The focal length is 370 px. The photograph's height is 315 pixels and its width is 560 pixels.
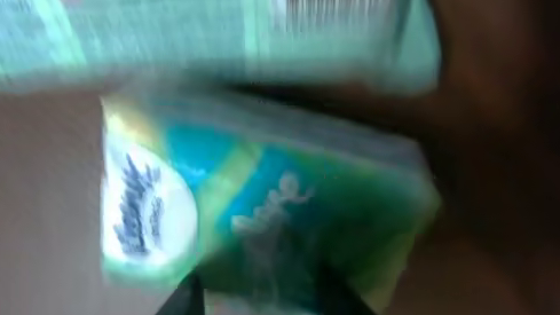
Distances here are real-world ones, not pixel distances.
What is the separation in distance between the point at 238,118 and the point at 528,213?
3.26 inches

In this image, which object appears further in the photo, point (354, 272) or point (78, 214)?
point (78, 214)

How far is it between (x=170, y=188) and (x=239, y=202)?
0.017m

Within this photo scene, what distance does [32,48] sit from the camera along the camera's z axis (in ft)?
0.283

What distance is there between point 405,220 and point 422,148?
0.025m

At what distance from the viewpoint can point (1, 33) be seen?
85mm

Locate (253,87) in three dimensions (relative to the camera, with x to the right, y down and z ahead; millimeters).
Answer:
(-8, -20, 107)

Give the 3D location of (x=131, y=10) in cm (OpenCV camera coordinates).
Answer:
(-3.3, -3.2, 8.0)

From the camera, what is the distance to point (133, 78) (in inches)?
4.31

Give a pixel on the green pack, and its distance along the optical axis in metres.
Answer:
(262, 217), 0.088 metres

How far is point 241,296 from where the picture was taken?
9.4 cm

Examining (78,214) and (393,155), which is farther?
(78,214)

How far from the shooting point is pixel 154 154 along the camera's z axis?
0.281ft

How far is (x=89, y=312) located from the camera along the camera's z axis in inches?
5.08

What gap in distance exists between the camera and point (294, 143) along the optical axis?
0.279ft

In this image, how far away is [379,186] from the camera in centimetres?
8.6

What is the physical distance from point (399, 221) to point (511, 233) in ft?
0.134
